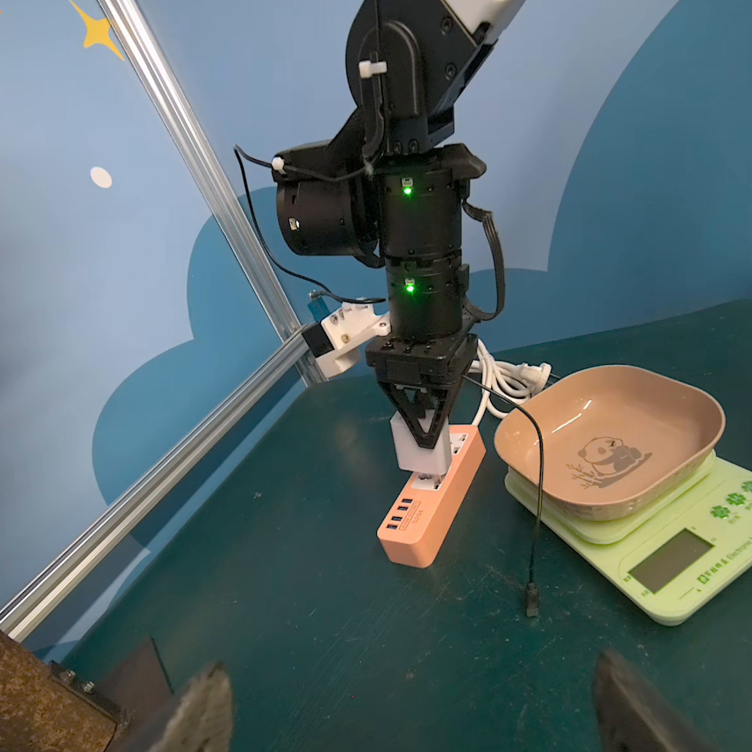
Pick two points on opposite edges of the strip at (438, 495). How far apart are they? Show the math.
Actual size ≈ 5.3 cm
Edges: (408, 481), (459, 506)
Apparent size = sqrt((459 - 408)^2 + (506 - 481)^2) = 57 px
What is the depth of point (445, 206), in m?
0.267
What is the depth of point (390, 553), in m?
0.387
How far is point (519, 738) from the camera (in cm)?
25.5
